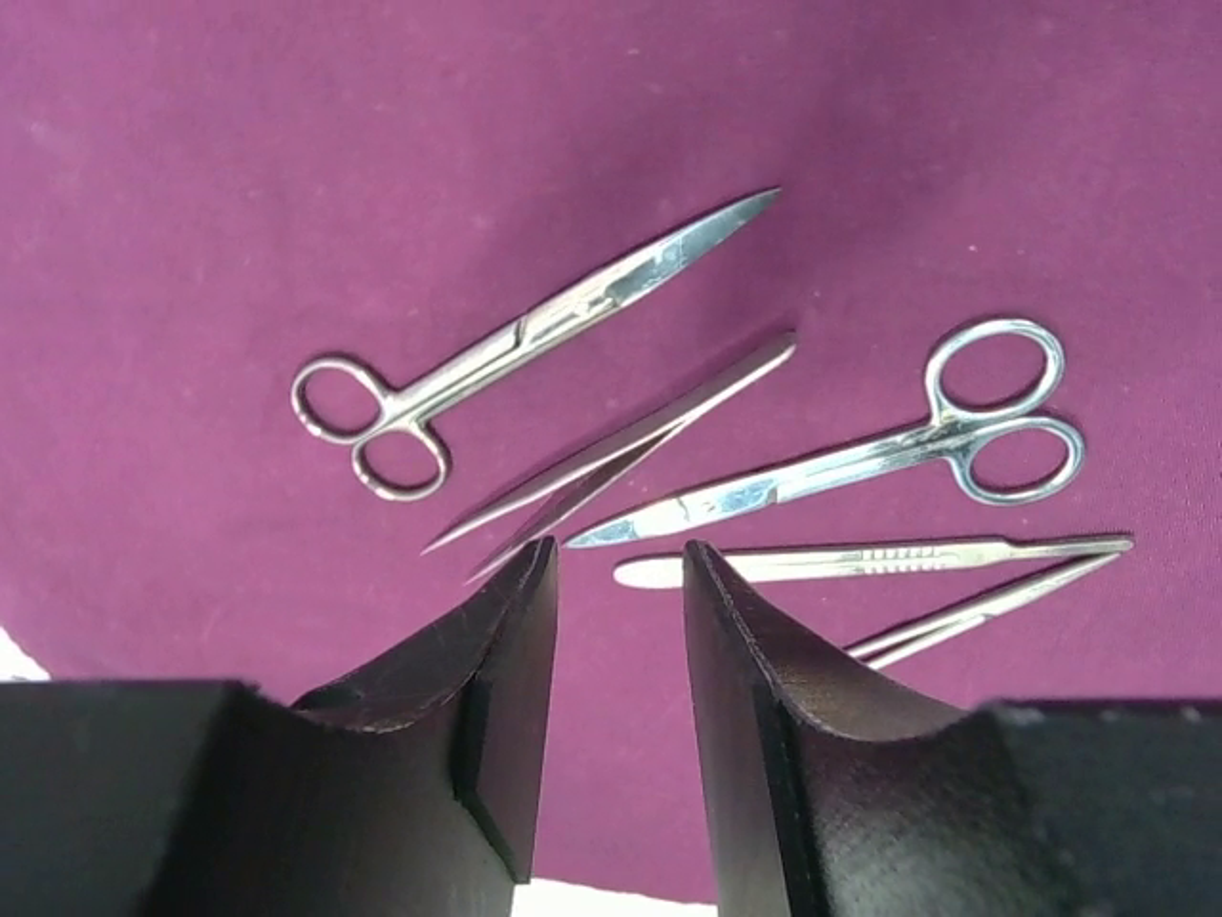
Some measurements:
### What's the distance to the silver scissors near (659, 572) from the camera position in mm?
222 millimetres

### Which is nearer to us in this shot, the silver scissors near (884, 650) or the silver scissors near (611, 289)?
the silver scissors near (611, 289)

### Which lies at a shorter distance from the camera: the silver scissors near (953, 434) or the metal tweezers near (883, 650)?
the silver scissors

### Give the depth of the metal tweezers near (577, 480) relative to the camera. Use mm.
206 millimetres

